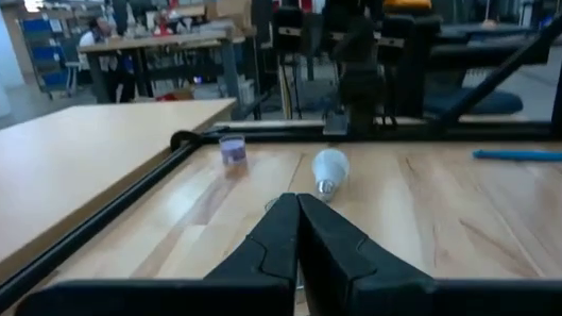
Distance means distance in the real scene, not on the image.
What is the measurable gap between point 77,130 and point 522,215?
1078 millimetres

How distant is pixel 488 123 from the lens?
0.713m

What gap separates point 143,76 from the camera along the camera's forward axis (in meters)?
3.359

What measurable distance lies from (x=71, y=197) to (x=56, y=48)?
5.687 m

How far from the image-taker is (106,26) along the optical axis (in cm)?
301.4

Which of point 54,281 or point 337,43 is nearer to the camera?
point 54,281

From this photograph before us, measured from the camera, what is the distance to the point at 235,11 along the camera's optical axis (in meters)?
2.671

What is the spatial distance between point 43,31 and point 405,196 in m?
6.200

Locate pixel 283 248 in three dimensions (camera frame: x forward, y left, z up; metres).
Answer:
(0.069, 0.000, -0.018)

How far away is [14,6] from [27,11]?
0.188 metres

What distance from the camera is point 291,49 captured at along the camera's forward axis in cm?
49.0

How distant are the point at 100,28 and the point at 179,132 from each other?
292.4 cm

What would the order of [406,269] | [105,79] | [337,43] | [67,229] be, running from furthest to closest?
[105,79], [67,229], [337,43], [406,269]

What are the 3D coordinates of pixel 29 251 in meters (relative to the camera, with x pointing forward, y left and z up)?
(0.438, 0.333, -0.124)

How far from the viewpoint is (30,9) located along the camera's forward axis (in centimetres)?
489.4

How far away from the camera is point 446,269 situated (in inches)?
14.04

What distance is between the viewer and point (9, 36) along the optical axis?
4.915 m

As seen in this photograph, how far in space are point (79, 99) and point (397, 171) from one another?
517.7 centimetres

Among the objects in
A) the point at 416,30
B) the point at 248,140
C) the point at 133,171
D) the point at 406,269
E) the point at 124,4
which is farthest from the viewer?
the point at 124,4

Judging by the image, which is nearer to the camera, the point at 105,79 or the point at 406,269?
the point at 406,269

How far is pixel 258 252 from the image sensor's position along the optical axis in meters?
0.067

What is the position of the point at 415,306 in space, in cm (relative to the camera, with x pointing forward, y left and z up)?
(4.1, -1.6, -1.7)
